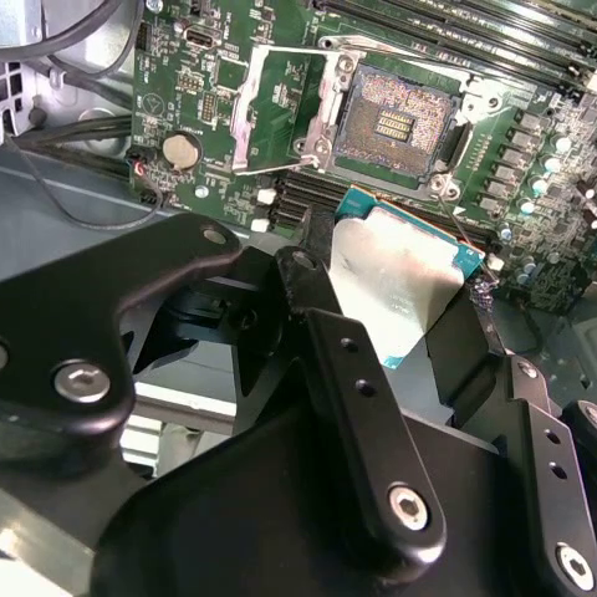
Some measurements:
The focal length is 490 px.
Hey, can you tell me if the chip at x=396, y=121 is wider than 0.02 m?
A. No B. Yes

B. Yes

With respect to the circuit board at x=480, y=112, what is the relative position of the chip at x=396, y=121 along the camera's left/right, up/down and forward/back axes?
A. 0.046 m right; 0.003 m down; 0.004 m forward B. 0.046 m left; 0.003 m down; 0.004 m forward

B. 0.046 m left; 0.003 m down; 0.004 m forward

